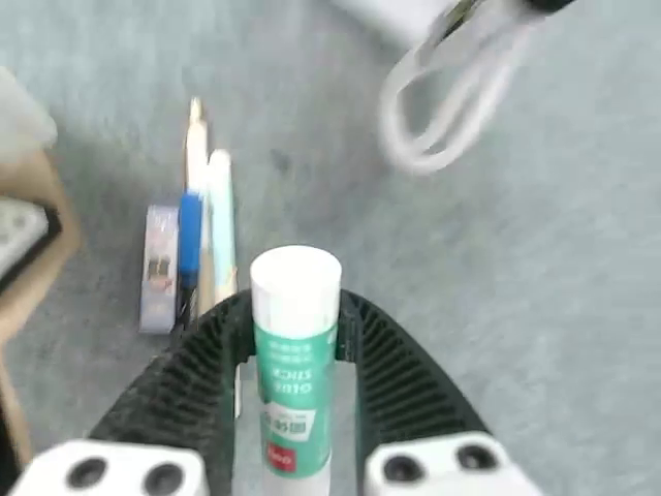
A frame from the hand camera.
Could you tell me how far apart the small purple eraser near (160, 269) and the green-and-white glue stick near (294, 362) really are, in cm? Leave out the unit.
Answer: 15.3
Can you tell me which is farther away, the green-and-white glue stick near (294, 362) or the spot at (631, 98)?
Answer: spot at (631, 98)
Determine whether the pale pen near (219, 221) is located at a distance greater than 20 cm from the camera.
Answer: Yes.
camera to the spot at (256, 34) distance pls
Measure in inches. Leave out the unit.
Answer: 10.9
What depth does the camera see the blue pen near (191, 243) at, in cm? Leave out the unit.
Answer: 24.8
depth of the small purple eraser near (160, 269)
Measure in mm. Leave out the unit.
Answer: 246
